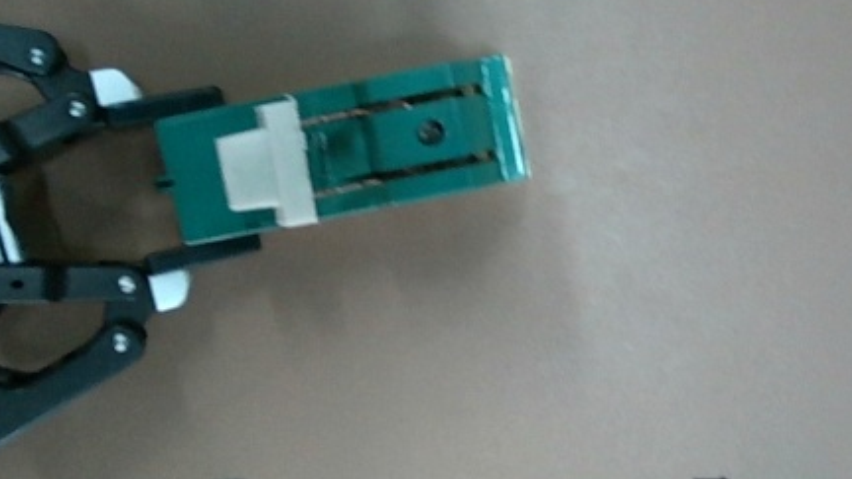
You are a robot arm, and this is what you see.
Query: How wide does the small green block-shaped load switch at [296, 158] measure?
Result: ~41 mm.
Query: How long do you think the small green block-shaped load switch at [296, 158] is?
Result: ~123 mm.
